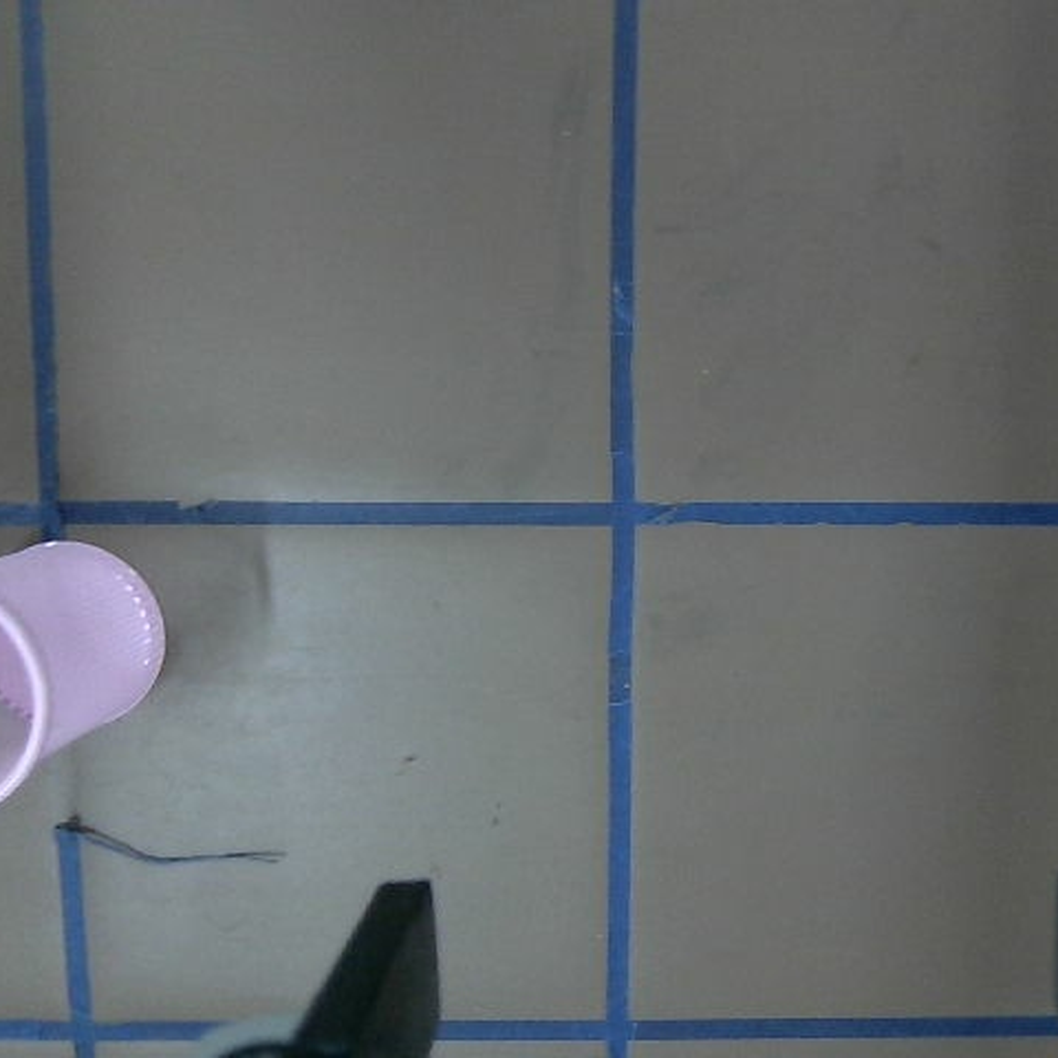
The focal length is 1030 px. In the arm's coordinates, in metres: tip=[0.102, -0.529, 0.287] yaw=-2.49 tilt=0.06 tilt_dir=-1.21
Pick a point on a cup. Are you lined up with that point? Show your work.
Cup: pixel (58, 627)
Spot straight below the gripper: (682, 625)
Offset right in the image ~ -0.229 m
Offset up in the image ~ 0.018 m
Image right, in the arm's axes = (cos(yaw), sin(yaw)) = (cos(-2.49), sin(-2.49)) = (-0.795, -0.606)
Image up, in the arm's axes = (-sin(yaw), cos(yaw)) = (0.606, -0.795)
Move = offset right * image right + offset up * image up = -0.229 * (-0.795, -0.606) + 0.018 * (0.606, -0.795) = (0.193, 0.124) m
New position = tip + move = (0.102, -0.529) + (0.193, 0.124) = (0.295, -0.405) m
Distance to move = sqrt(0.193**2 + 0.124**2) = 0.229 m
Lined up (within 0.02 m)? 0.229 >= 0.02, so no
